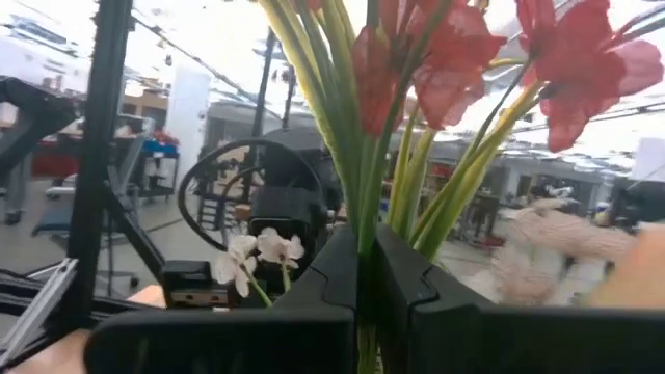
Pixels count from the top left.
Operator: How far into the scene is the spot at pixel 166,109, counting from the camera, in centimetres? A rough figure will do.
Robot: Approximately 432 centimetres.
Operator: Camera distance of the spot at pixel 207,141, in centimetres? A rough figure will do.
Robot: The camera is 442 centimetres from the spot at pixel 207,141.
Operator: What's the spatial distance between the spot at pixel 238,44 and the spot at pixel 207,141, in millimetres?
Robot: Best guess: 1308 millimetres.
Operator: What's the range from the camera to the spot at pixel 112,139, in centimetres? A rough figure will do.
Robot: Close to 51 centimetres.
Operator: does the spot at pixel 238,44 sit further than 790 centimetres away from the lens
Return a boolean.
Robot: false
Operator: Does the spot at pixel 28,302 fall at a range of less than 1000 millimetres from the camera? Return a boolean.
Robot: true
